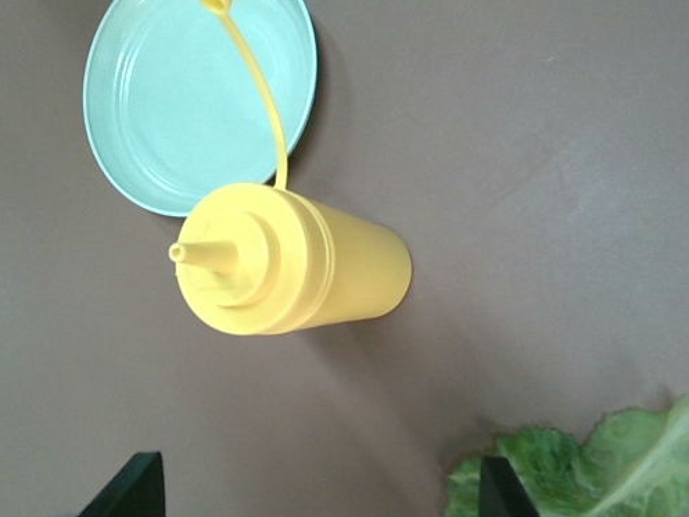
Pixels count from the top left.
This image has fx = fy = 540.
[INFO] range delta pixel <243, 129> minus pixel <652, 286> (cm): 9.5
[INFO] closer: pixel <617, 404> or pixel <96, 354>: pixel <617, 404>
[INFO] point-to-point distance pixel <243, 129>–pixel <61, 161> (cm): 18.3
